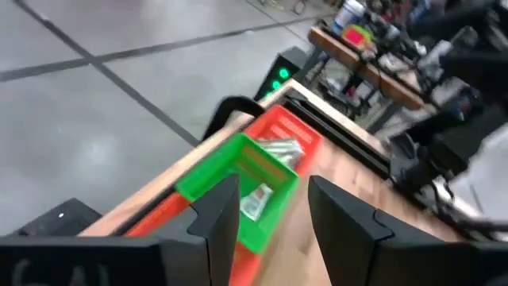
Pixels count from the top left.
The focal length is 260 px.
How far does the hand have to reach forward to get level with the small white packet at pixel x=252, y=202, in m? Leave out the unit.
0.222

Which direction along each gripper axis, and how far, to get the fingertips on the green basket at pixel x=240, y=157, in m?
0.034 left, 0.100 down, 0.274 forward

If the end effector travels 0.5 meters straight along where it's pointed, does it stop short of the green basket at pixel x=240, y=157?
no

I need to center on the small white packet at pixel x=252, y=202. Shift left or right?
left

